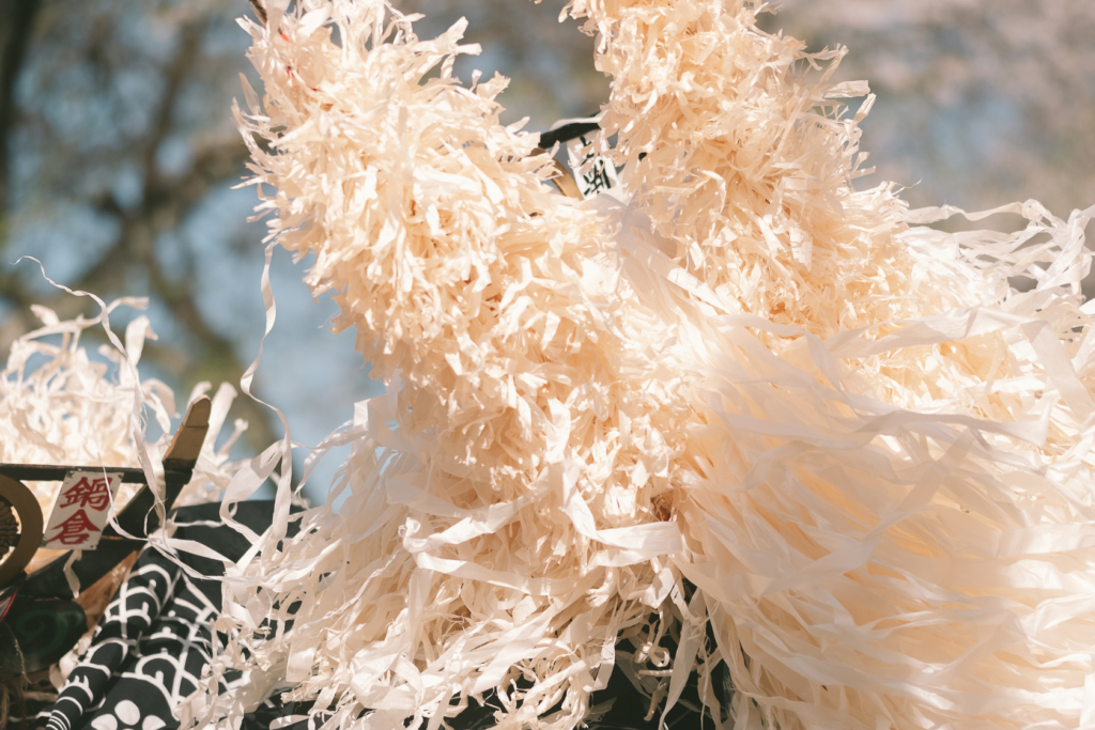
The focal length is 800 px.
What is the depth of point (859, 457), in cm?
44.4
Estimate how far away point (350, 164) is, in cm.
41.6
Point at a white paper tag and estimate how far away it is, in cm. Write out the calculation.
Position in the image: (81, 510)
Edge pixels: (56, 548), (105, 472)
Size in pixels = √((105 - 56)² + (548 - 472)²) = 90 px
Real size ≈ 7.5 cm
Distance = focal length × real size / size in pixels = 800 × 7.5 / 90 = 66.7 cm
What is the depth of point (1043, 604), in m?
0.426
